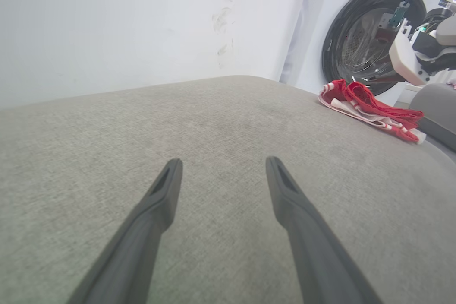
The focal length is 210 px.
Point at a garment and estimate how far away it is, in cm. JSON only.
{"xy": [368, 108], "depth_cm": 34.9}
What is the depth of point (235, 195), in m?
0.15
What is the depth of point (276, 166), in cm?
9.5
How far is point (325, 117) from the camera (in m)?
0.33
